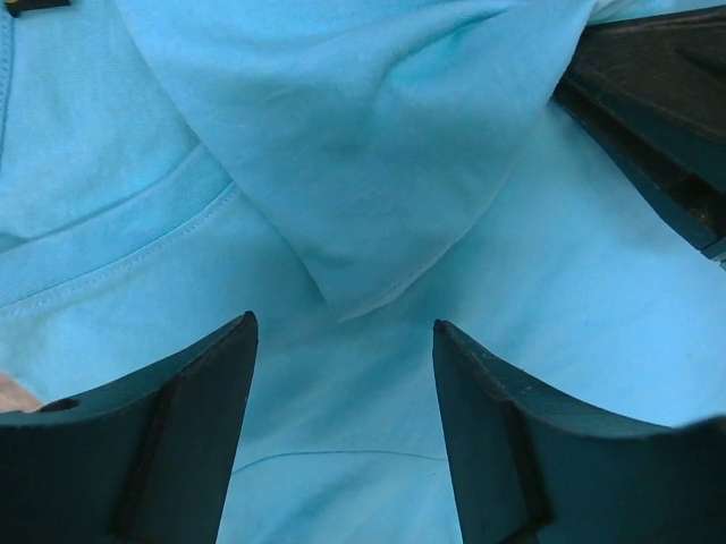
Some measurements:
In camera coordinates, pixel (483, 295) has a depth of 20.0 cm.
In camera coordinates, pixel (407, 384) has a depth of 20.6 cm.
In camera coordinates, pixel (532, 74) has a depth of 14.3 cm.
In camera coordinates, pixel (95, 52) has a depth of 13.4 cm.
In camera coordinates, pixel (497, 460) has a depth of 7.9 cm.
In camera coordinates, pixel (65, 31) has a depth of 13.0 cm.
